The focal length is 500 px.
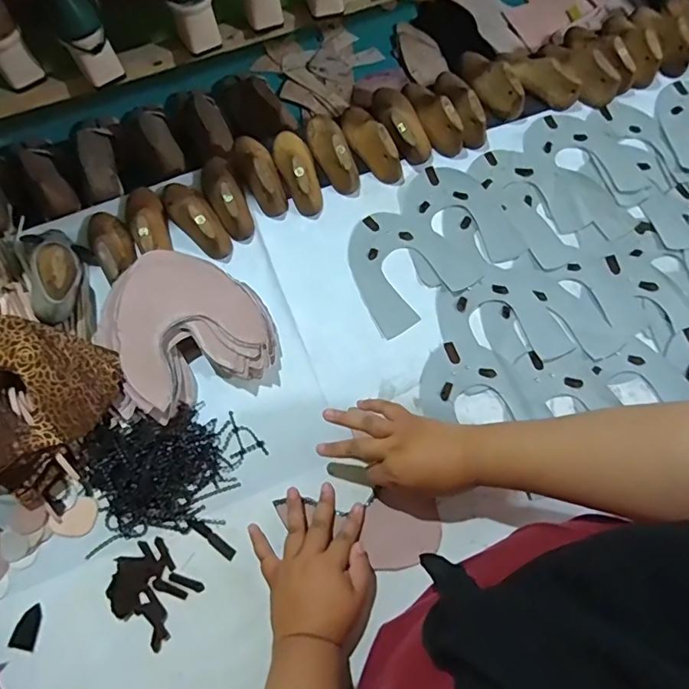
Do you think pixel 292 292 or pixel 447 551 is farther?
pixel 292 292

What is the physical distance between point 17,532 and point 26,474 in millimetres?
67

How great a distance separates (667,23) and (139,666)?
1.091 m

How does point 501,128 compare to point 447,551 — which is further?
point 501,128

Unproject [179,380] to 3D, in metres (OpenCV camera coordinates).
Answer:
(-0.202, 0.044, 0.612)

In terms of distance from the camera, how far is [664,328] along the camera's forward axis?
25.05 inches

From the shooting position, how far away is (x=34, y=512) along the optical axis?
559mm

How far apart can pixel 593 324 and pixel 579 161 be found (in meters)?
0.255

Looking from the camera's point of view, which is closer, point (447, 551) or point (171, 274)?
point (447, 551)

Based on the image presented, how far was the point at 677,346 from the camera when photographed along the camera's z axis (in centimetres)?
62.7

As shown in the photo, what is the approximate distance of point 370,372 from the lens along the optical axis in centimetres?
62.7

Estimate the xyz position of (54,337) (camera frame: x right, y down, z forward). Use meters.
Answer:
(-0.331, -0.007, 0.572)

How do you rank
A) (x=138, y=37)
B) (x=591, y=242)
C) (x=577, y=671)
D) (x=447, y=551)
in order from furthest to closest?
1. (x=138, y=37)
2. (x=591, y=242)
3. (x=447, y=551)
4. (x=577, y=671)

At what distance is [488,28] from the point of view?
1.005m

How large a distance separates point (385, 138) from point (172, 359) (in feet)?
1.341

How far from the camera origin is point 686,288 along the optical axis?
0.652 metres

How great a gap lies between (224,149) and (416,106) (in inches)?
11.92

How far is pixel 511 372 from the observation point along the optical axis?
62.0 cm

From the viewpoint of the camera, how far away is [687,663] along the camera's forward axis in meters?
0.193

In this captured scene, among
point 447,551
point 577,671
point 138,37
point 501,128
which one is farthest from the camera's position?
point 138,37

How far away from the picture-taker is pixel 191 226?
2.198ft

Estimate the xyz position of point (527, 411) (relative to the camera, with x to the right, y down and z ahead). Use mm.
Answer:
(221, 81, 604)

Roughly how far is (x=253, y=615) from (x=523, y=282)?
515 millimetres
